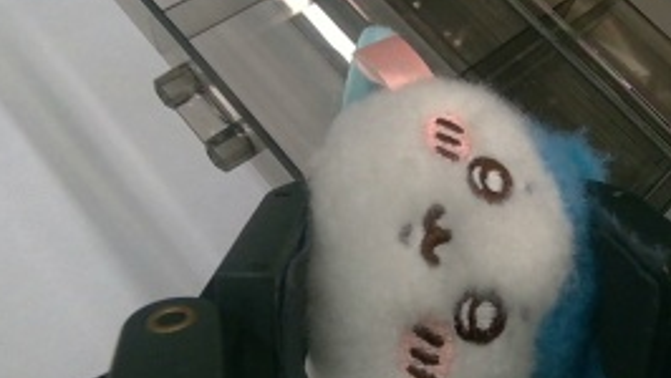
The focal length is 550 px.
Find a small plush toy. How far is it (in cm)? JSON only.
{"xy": [450, 286], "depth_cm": 6.6}
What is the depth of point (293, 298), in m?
0.070
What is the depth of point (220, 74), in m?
0.256
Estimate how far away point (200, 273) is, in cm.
21.5
